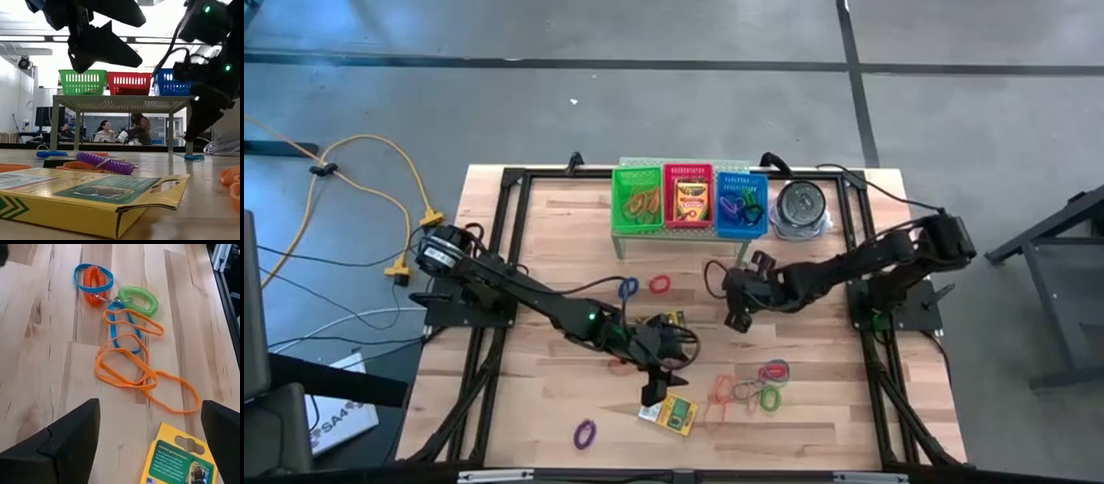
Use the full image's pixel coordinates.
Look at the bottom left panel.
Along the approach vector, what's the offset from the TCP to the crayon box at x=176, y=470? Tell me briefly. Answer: Around 71mm forward.
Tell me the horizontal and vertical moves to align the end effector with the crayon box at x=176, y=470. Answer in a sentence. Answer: The offset is 32mm to the right and 100mm down.
